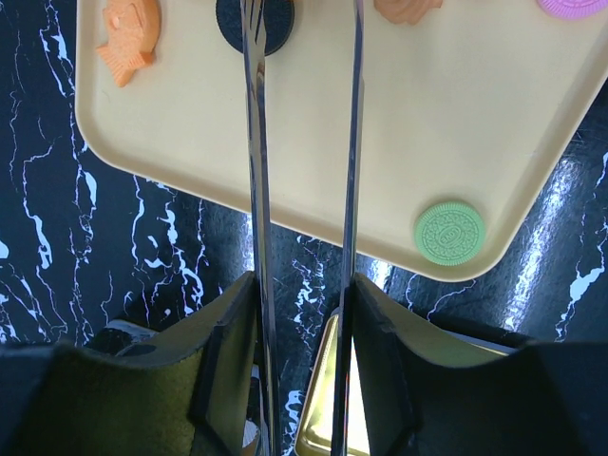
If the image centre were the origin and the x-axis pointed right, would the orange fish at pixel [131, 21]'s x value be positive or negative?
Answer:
negative
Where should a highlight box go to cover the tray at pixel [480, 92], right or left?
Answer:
right
